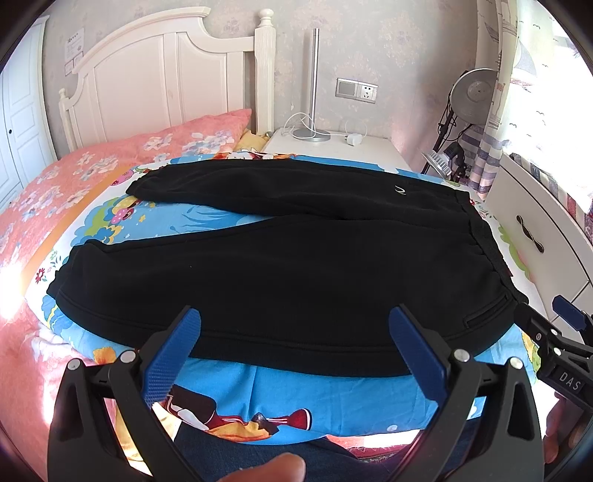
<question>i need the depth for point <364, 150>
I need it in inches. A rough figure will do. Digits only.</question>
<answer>30</answer>
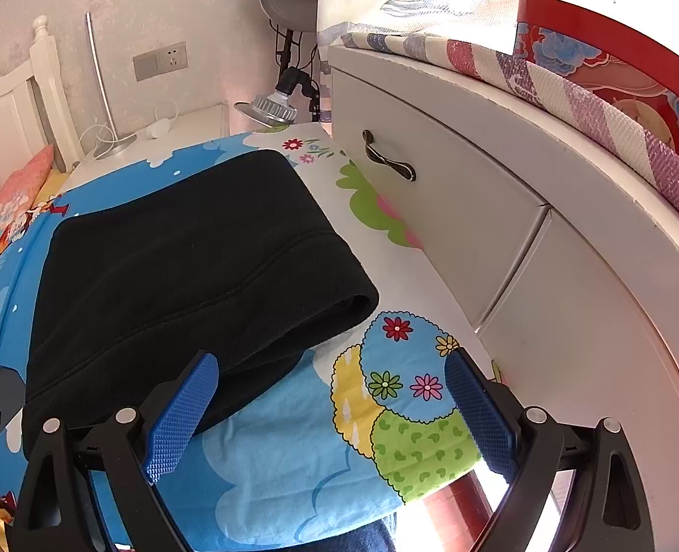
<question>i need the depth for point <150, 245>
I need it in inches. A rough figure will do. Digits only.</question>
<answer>9</answer>
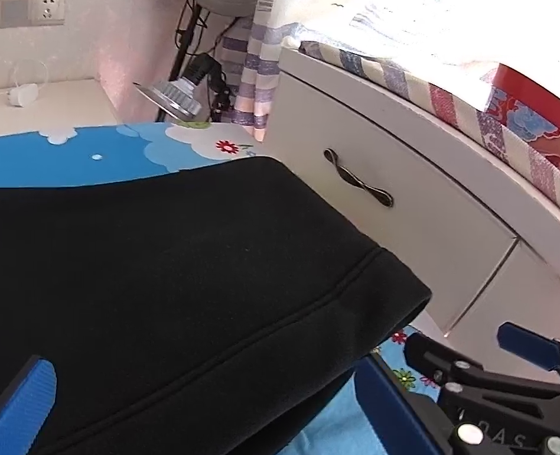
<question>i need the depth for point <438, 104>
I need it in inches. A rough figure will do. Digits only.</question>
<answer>15</answer>
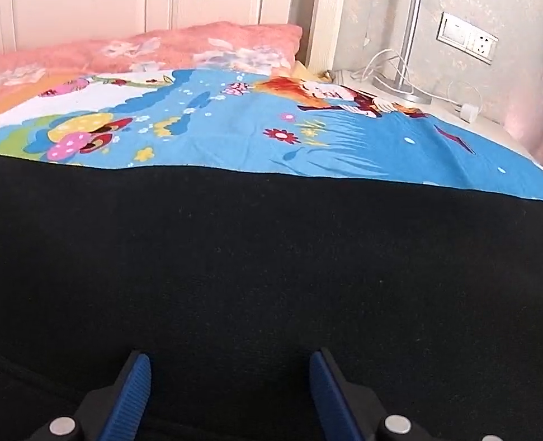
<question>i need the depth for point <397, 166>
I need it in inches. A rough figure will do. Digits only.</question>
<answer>12</answer>
